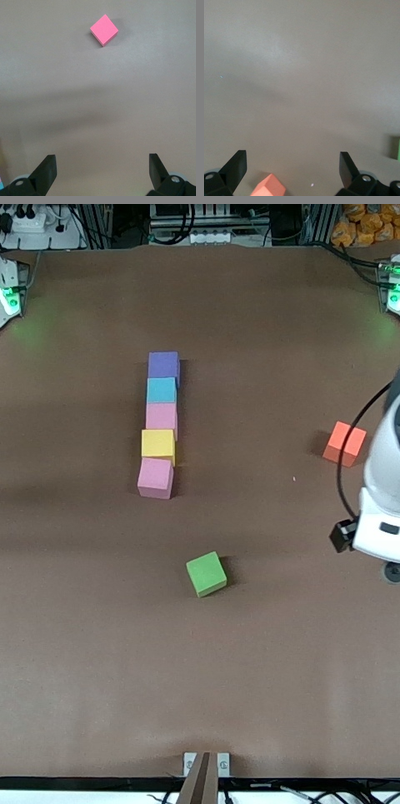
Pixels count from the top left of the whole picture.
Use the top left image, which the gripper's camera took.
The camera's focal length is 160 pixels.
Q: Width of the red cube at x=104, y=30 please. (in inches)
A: I'd put it at 2.5 inches.
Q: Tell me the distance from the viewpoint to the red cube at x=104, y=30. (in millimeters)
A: 451 millimeters, roughly.
